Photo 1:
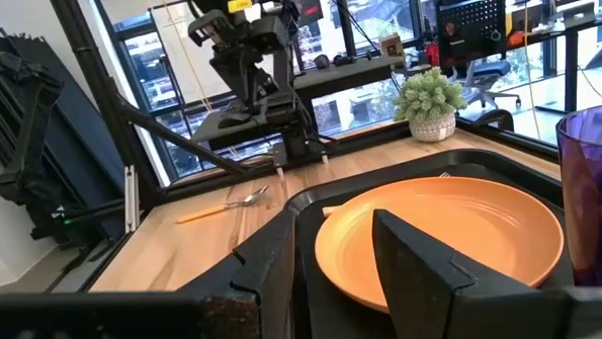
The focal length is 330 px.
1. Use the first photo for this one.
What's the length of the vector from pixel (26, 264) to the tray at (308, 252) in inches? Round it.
Estimated: 125 inches.
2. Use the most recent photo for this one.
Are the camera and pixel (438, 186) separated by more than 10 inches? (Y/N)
Y
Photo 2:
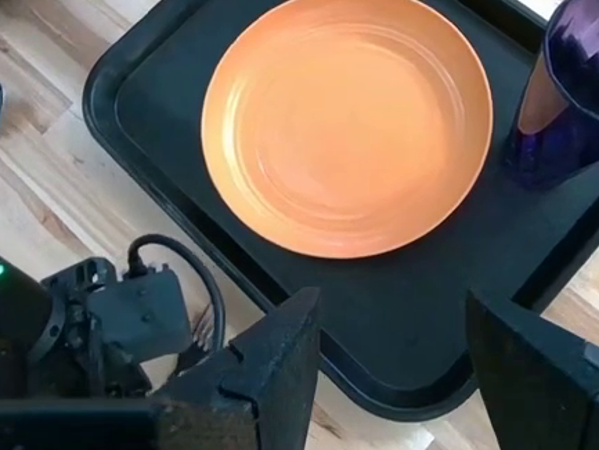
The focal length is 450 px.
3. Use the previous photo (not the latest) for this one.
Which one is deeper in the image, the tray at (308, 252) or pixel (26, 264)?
That's pixel (26, 264).
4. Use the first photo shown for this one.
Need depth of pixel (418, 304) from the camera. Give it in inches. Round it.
Its depth is about 3 inches.
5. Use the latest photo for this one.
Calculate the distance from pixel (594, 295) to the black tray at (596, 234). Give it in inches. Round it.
About 2 inches, straight-line.
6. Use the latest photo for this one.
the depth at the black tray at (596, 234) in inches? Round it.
It's 13 inches away.
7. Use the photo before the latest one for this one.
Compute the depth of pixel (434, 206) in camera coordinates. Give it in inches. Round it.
I'd estimate 17 inches.
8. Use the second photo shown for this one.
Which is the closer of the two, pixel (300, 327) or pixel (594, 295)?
Pixel (300, 327), by the look of it.
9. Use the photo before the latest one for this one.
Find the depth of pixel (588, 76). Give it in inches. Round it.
It's 127 inches away.
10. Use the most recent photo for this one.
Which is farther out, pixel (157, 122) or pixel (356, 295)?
Pixel (157, 122) sits farther back.
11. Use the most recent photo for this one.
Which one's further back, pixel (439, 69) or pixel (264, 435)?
My answer is pixel (439, 69).
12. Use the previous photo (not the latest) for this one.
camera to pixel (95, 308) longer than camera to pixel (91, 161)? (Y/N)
N
